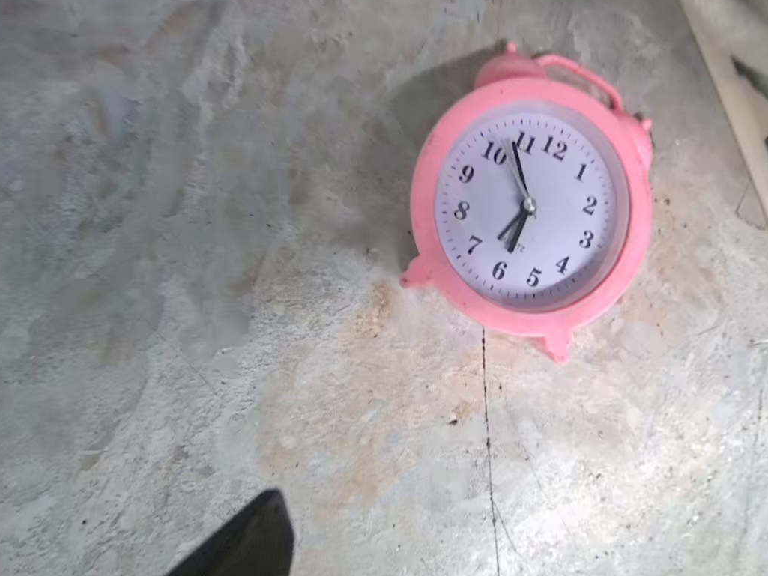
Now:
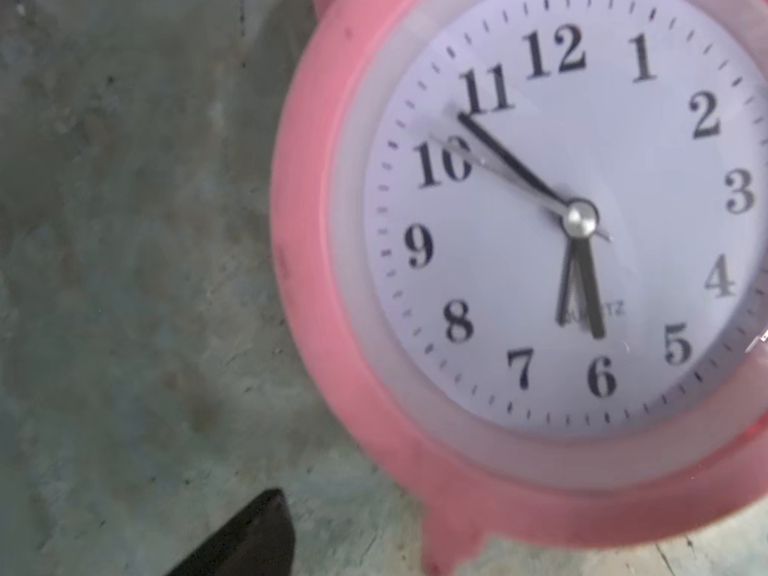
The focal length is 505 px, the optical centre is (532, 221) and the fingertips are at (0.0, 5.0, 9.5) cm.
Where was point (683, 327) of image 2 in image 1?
[539, 272]
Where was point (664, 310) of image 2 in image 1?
[537, 262]
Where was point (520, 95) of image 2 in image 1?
[534, 152]
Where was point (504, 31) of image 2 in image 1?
[543, 129]
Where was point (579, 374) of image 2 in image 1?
[492, 263]
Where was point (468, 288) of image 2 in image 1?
[473, 201]
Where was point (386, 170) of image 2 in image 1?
[473, 140]
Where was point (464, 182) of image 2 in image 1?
[497, 165]
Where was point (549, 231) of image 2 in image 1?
[515, 203]
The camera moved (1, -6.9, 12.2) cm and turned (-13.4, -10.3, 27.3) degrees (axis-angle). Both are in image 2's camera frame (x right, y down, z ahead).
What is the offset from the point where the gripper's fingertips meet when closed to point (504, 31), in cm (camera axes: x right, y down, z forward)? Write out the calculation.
Same point in image 1: (543, 129)
Lens distortion: small, but non-square pixels can throw off triangulation
Depth ≈ 8.7 cm
Right of the camera ≈ -0.5 cm
Down from the camera ≈ -3.1 cm
From the fingertips = (right, down, depth) − fingertips = (-0.5, -3.1, 8.7) − (0.0, 5.0, 9.5) = (-0.5, -8.1, -0.8) cm
Between the fingers? no
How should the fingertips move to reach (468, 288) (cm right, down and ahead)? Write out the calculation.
Same point in image 1: (473, 201)
Lens distortion: small
Without the rotation = (473, 201) rotated by (13.4, 10.3, -27.3) degrees = (530, 93)
Shift in y = 93 − 288 = -195 px
Pixels from centre = 93 − 221 = -128 px
Depth = (focal length × move down − pixels from centre × move ahead) ÷ shift = (505 × (-6.9) − (-128) × 12.2) ÷ (-195) = (-3484.5 − (-1561.6)) ÷ (-195) = -1922.9 ÷ (-195) = 9.9 cm
Right of the camera = (x − centre x) × depth ÷ focal length = (468 − 532) × 9.9 ÷ 505 = -1.3 cm
Down from the camera = (y − centre y) × depth ÷ focal length = (288 − 221) × 9.9 ÷ 505 = 1.3 cm
From the fingertips = (right, down, depth) − fingertips = (-1.3, 1.3, 9.9) − (0.0, 5.0, 9.5) = (-1.3, -3.7, 0.4) cm
Between the fingers? no
